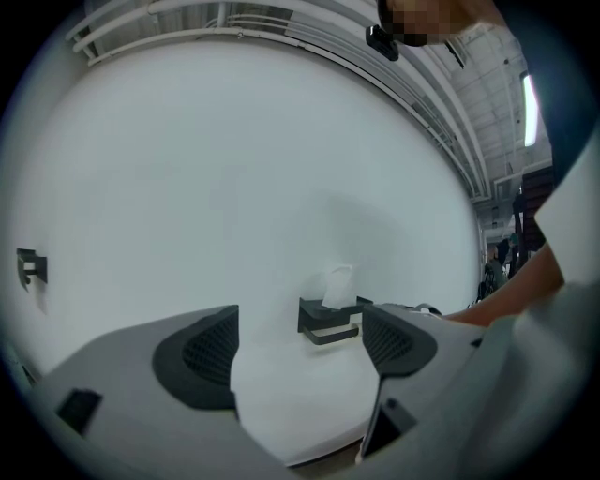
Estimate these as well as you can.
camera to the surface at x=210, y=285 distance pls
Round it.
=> 11 in.
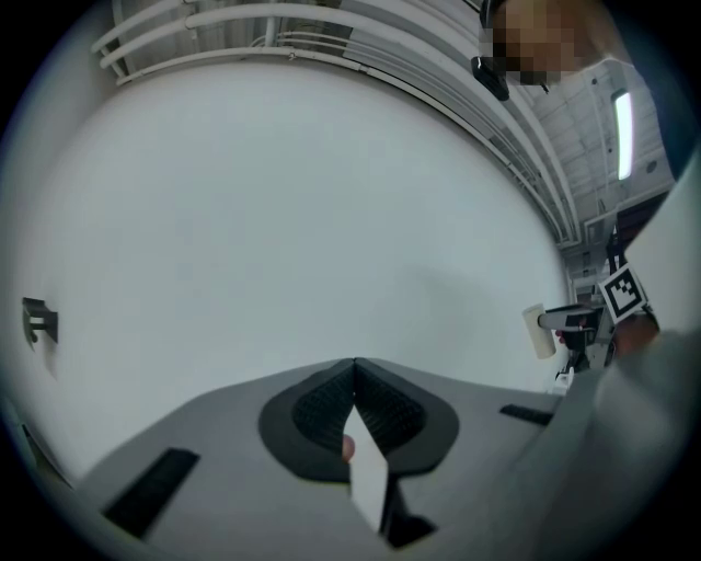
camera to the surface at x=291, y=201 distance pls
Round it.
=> 13 in.
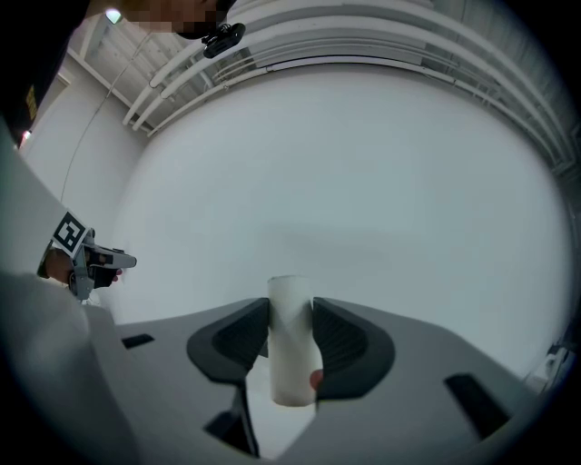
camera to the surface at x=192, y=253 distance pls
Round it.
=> 16 in.
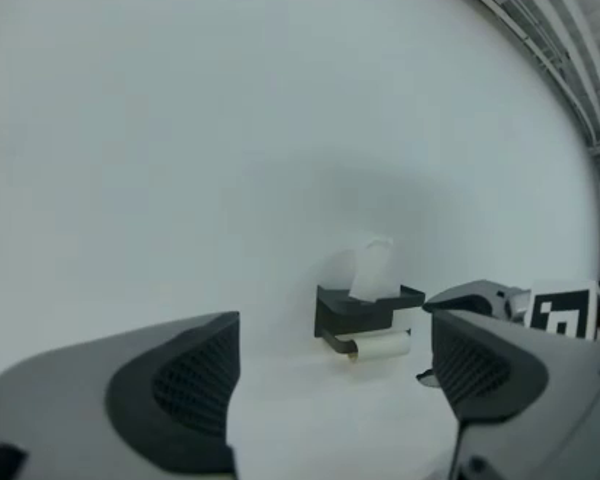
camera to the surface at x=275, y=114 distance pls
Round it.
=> 13 in.
